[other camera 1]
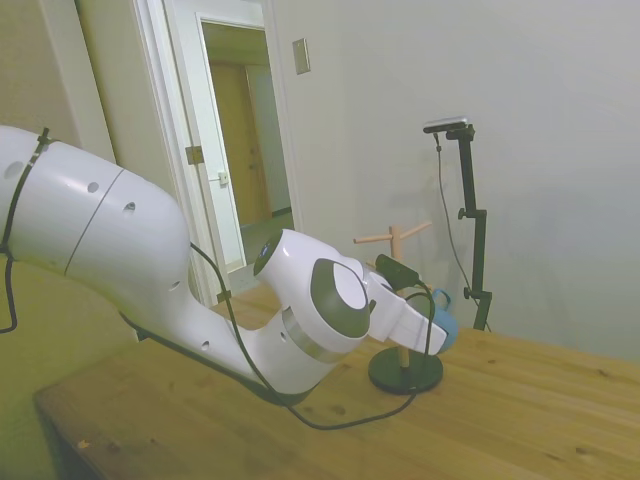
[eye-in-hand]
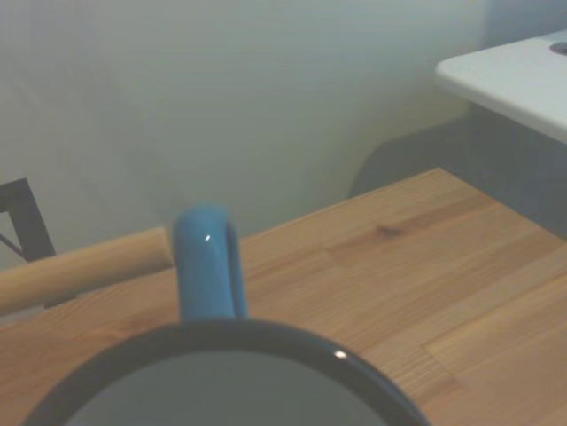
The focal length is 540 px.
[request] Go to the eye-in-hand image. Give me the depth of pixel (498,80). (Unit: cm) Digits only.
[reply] 73.1
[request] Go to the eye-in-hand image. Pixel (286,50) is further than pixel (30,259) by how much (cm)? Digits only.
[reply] 26.0
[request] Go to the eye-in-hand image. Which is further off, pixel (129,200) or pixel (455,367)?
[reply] pixel (129,200)
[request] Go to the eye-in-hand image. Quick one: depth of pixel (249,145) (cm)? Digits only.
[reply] 79.6
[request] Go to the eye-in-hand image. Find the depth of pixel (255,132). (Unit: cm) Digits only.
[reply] 79.1
